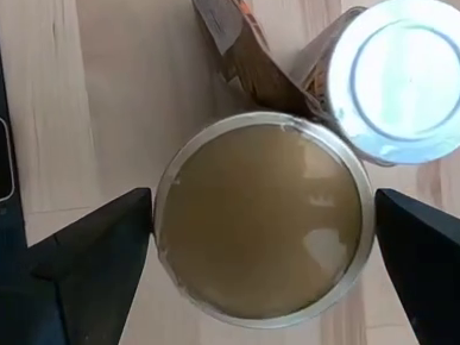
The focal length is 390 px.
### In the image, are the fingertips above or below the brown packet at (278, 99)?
below

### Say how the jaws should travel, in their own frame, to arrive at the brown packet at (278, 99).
right by 0.5 cm, then up by 2.6 cm, then forward by 1.5 cm

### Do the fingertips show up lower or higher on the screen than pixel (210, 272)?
higher

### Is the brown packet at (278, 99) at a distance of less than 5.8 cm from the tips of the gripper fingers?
yes

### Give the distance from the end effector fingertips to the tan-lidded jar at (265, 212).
1.1 cm

